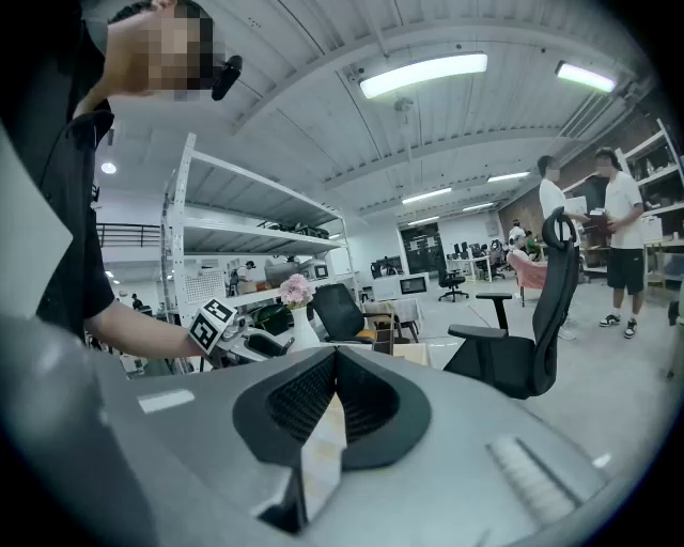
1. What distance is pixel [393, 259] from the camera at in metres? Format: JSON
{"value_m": 4.55}
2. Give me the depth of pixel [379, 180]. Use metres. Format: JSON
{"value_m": 3.26}
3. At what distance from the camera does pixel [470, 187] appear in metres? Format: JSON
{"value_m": 3.38}
